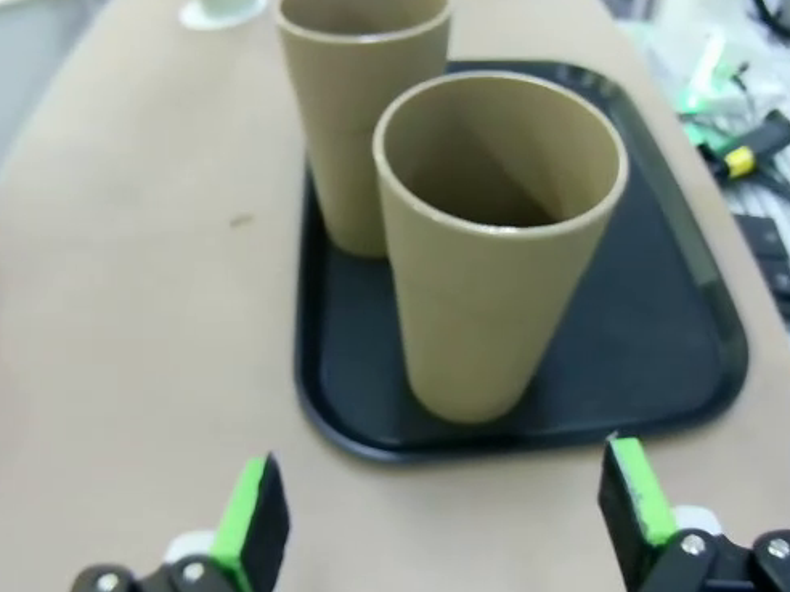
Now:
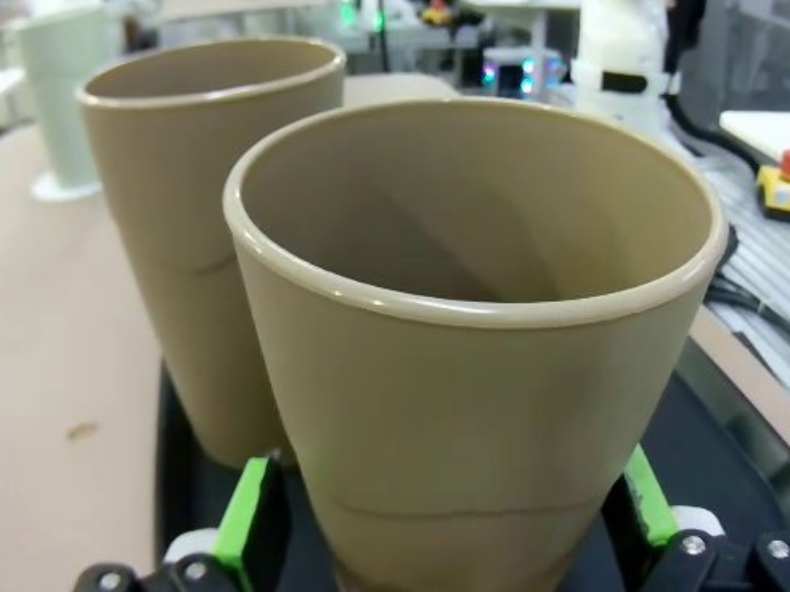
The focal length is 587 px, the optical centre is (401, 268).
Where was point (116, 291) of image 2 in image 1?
[263, 113]
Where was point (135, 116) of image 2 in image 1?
[323, 46]
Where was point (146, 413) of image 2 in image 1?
[290, 209]
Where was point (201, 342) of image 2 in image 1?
[346, 172]
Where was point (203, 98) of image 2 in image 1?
[366, 41]
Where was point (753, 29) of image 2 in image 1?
out of view
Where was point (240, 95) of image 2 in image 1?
[388, 41]
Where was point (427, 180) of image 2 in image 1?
[490, 111]
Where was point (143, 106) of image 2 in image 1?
[328, 41]
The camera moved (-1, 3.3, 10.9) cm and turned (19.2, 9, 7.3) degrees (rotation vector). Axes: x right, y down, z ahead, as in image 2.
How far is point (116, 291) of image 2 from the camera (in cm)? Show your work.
In image 1: (263, 113)
Lens distortion: too large to triangulate
Estimated depth ≈ 34.1 cm
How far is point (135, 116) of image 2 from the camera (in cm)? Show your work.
In image 1: (323, 46)
Lens distortion: too large to triangulate
Estimated depth ≈ 13.6 cm
